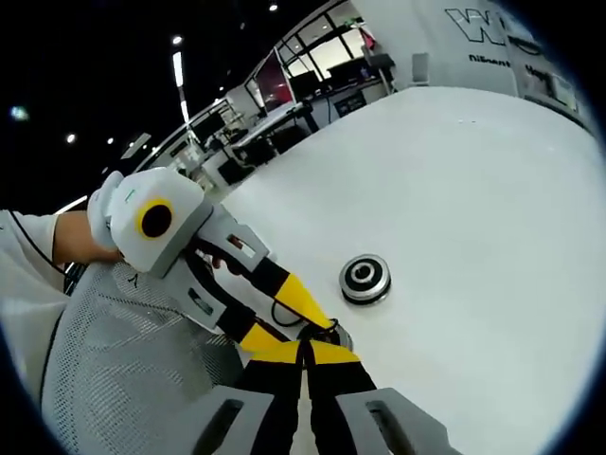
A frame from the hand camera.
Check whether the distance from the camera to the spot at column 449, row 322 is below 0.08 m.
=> no
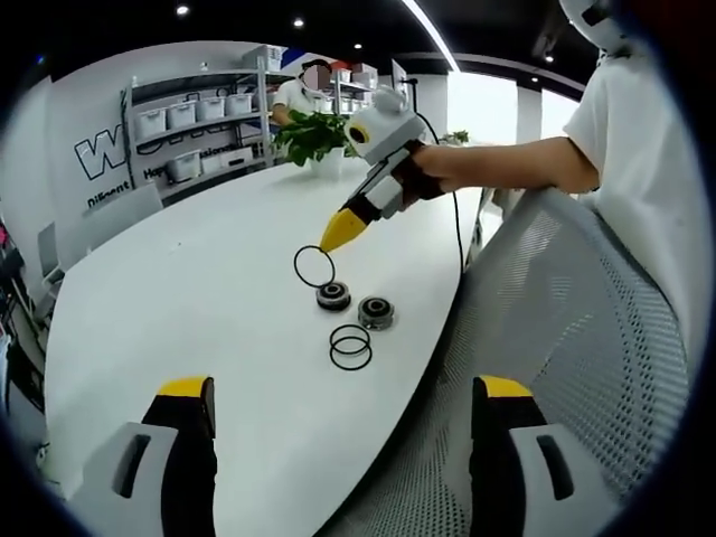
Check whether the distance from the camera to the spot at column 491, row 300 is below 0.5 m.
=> yes
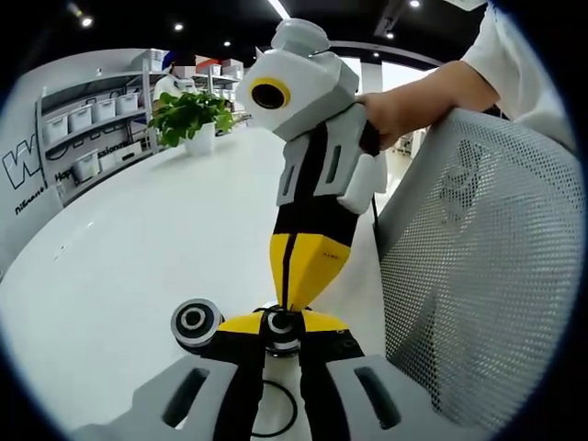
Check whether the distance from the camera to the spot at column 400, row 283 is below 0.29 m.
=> yes
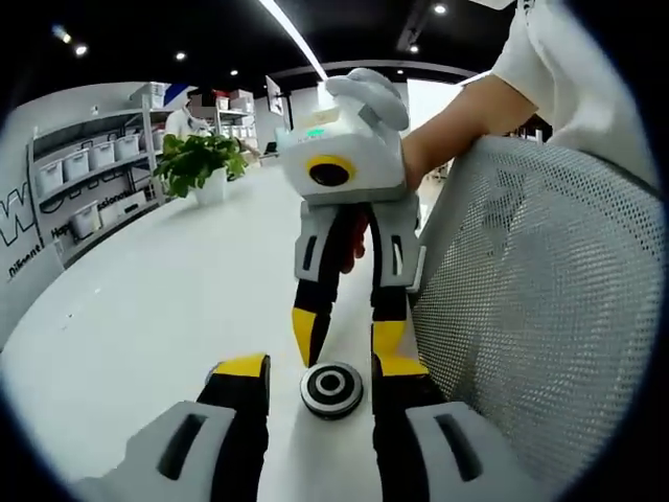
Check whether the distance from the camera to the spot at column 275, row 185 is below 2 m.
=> yes
